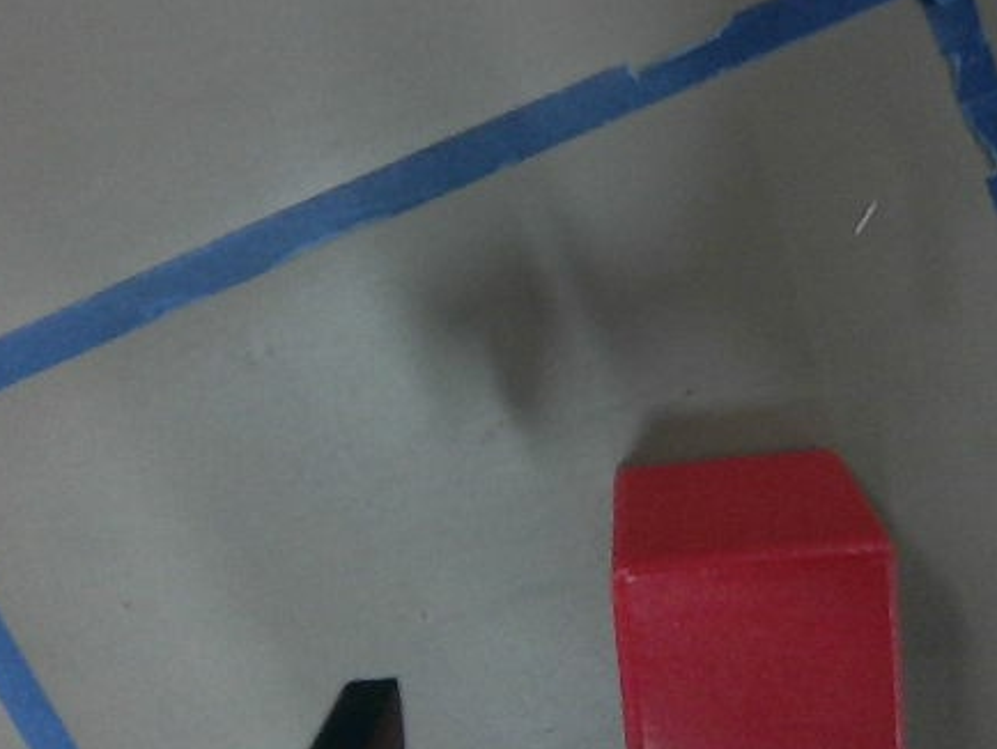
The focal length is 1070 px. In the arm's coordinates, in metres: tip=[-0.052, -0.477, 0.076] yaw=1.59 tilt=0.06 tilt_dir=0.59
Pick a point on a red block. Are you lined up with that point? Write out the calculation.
Red block: pixel (752, 561)
Spot straight below the gripper: (705, 620)
Gap right in the image ≈ 0.008 m
Gap up in the image ≈ 0.010 m
Image right, in the arm's axes = (cos(yaw), sin(yaw)) = (cos(1.59), sin(1.59)) = (-0.019, 1.000)
Image up, in the arm's axes = (-sin(yaw), cos(yaw)) = (-1.000, -0.019)
Move = gap right × image right + gap up × image up = 0.008 × (-0.019, 1.000) + 0.010 × (-1.000, -0.019) = (-0.010, 0.008) m
New position = tip + move = (-0.052, -0.477) + (-0.010, 0.008) = (-0.062, -0.469) m
Distance to move = √((-0.010)² + 0.008²) = 0.013 m
Lined up (within 0.02 m)? 0.013 < 0.02, so yes
